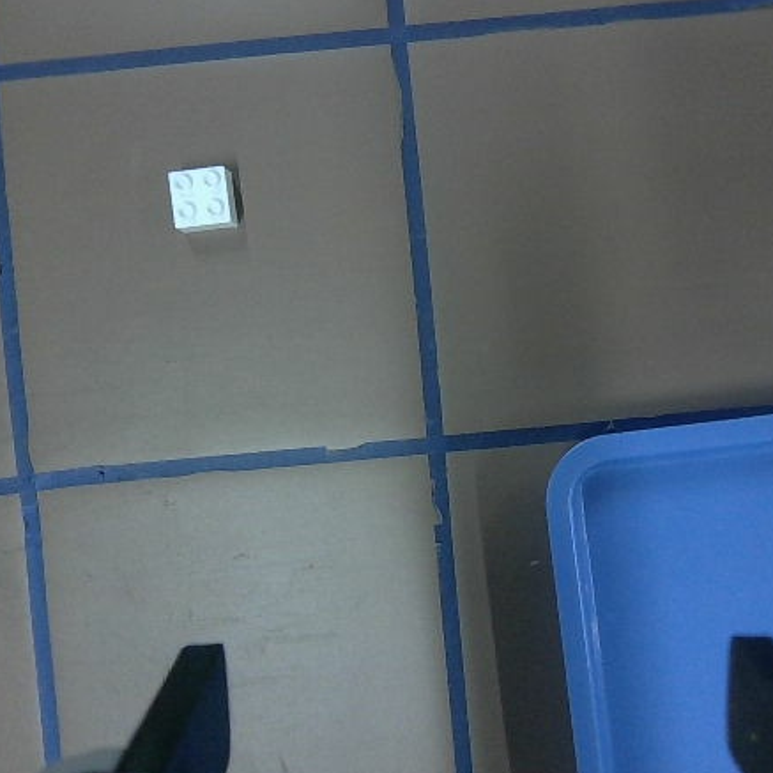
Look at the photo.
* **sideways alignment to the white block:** 13 cm left
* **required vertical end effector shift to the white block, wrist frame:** 12 cm up
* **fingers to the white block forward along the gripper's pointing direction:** 31 cm
